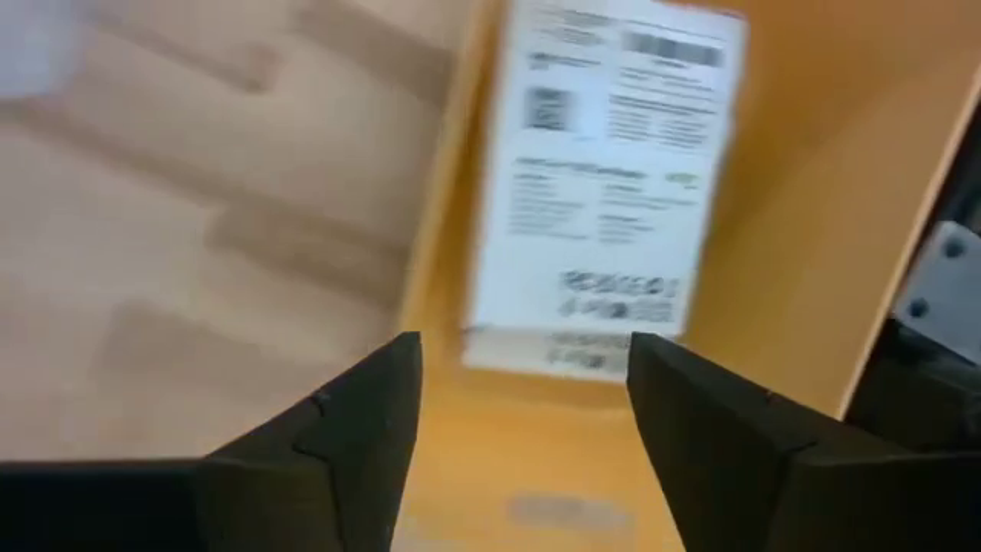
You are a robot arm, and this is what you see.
Prompt: Estimate the sideways and vertical offset of the yellow bin at pixel (797, 183) from the gripper's line of sight. Report lengths in mm.
Response: Right by 100 millimetres and up by 25 millimetres.

Prompt: What advance is still needed to bring the fingertips level with the yellow bin at pixel (797, 183) (mm)?
Response: Approximately 83 millimetres.

